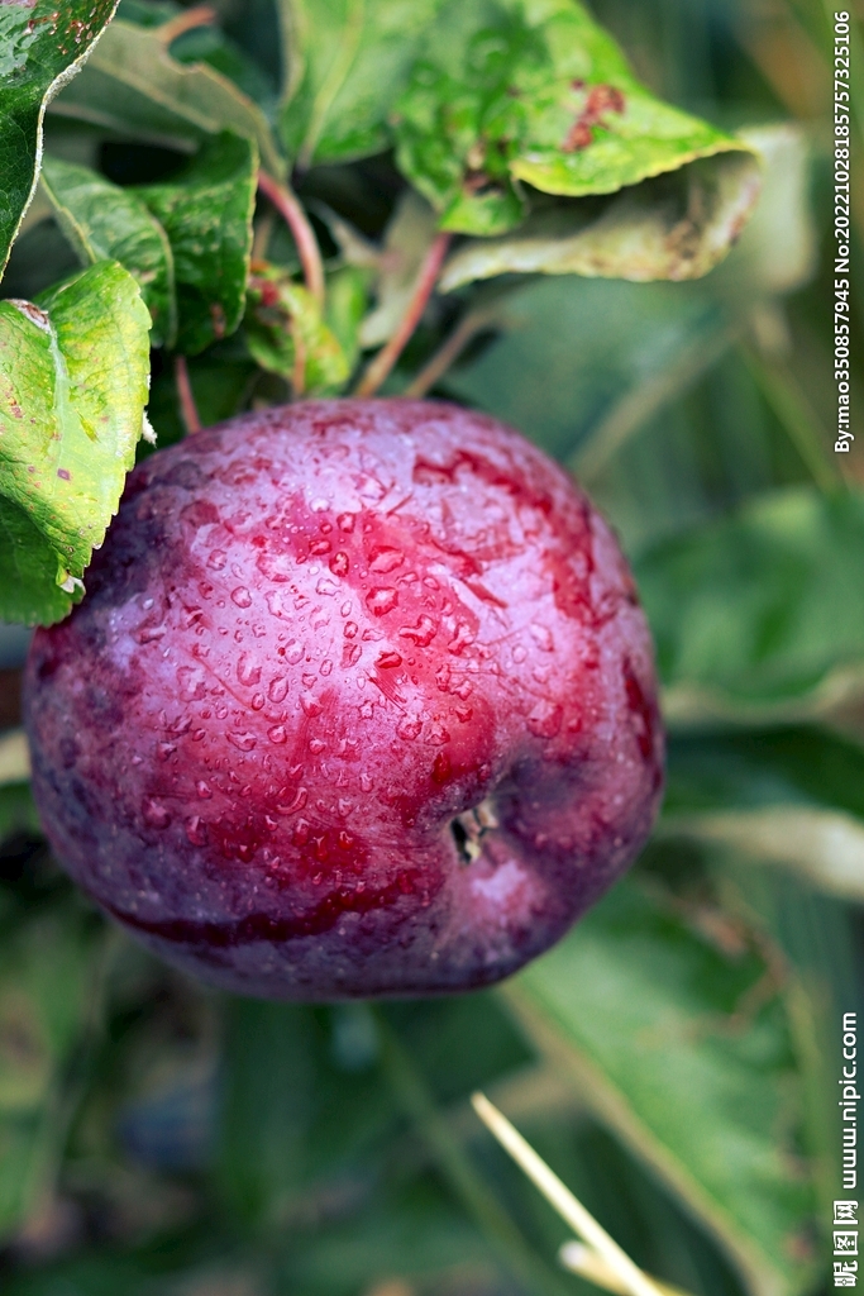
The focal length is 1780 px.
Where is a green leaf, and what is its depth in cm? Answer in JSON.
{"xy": [625, 230], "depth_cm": 23.4}
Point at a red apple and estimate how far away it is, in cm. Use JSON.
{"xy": [347, 706], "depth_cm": 19.8}
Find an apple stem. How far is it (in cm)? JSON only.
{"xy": [407, 318], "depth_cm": 23.9}
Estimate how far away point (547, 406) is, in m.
0.306
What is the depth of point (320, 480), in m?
0.205
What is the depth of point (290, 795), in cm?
19.9
